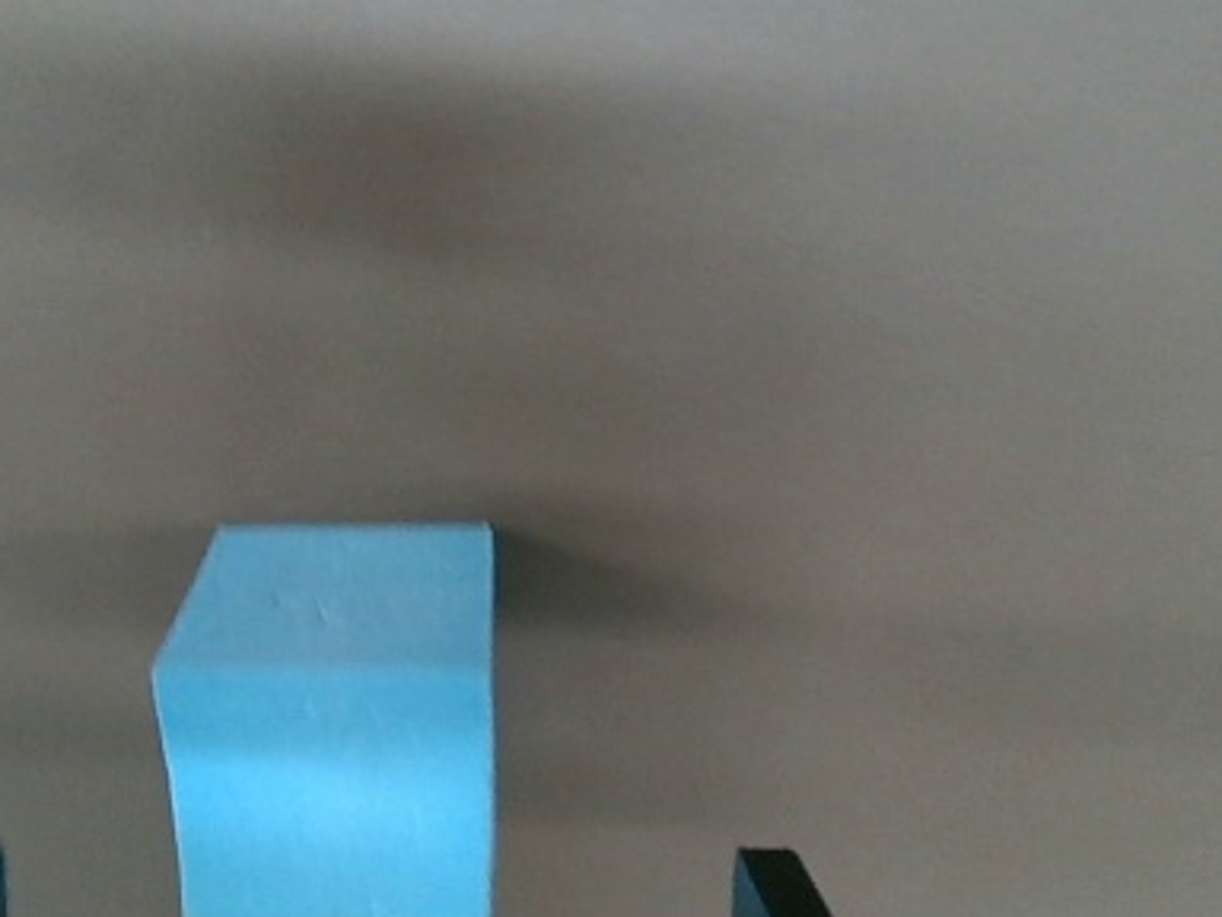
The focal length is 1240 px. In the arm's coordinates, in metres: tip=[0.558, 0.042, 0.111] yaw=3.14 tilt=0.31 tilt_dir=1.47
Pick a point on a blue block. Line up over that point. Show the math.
Blue block: at (326, 660)
Spot straight below the gripper: (418, 484)
Offset right in the image: about -0.015 m
Offset up in the image: about -0.011 m
Image right, in the arm's axes = (cos(yaw), sin(yaw)) = (cos(3.14), sin(3.14)) = (-1.000, 0.002)
Image up, in the arm's axes = (-sin(yaw), cos(yaw)) = (-0.002, -1.000)
Move = offset right * image right + offset up * image up = -0.015 * (-1.000, 0.002) + (-0.011) * (-0.002, -1.000) = (0.015, 0.011) m
New position = tip + move = (0.558, 0.042) + (0.015, 0.011) = (0.573, 0.053) m
Distance to move = sqrt(0.015^2 + 0.011^2) = 0.019 m
Already lined up (within 0.02 m)? 0.019 < 0.02, so yes
